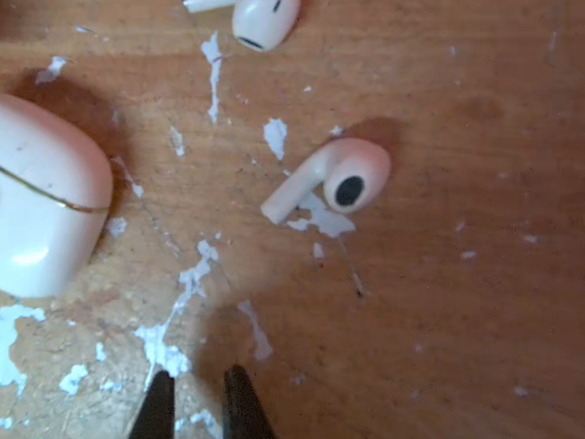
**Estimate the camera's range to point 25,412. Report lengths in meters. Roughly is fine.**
About 0.11 m.

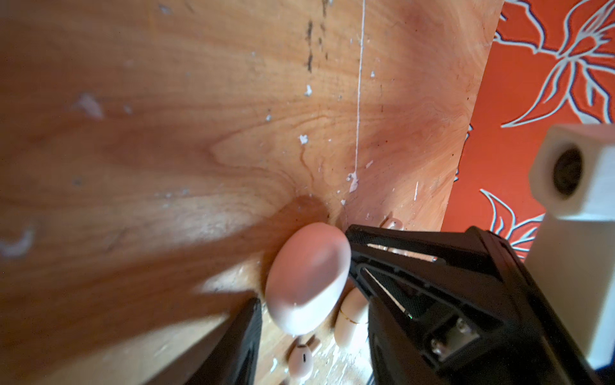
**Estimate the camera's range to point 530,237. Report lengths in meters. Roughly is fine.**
About 0.57 m.

